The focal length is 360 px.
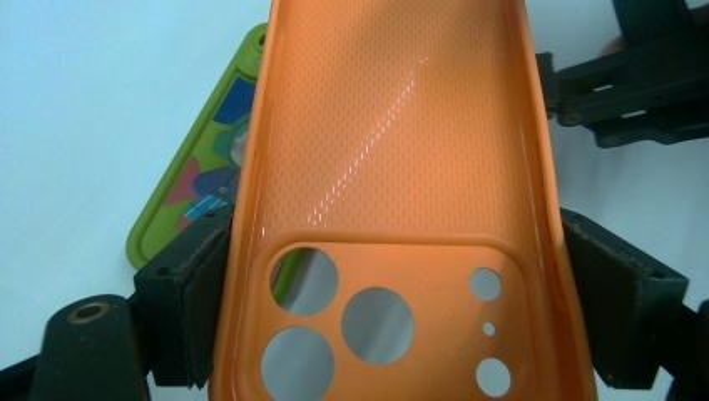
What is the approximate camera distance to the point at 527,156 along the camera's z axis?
8.9 cm

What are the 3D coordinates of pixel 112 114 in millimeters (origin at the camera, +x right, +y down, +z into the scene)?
(-133, -47, 198)

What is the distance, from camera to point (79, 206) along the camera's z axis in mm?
179

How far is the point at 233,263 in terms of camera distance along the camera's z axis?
7.5 cm

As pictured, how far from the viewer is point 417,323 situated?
0.076m

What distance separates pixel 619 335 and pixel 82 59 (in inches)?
10.76

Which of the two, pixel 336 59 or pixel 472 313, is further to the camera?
pixel 336 59

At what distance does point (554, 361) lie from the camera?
0.072m

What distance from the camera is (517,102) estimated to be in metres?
0.096

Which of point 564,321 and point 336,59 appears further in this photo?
point 336,59

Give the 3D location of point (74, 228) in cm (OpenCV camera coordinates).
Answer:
(-13.6, 1.3, 17.5)

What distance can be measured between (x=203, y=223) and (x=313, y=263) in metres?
0.100

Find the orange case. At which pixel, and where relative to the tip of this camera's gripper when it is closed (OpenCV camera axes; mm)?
[402,167], offset (2, -15, -25)

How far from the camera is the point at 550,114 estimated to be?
130 millimetres

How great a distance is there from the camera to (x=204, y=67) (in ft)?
0.692

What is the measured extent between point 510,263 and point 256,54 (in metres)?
0.176

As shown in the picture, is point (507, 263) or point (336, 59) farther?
point (336, 59)

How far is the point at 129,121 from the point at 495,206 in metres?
0.197
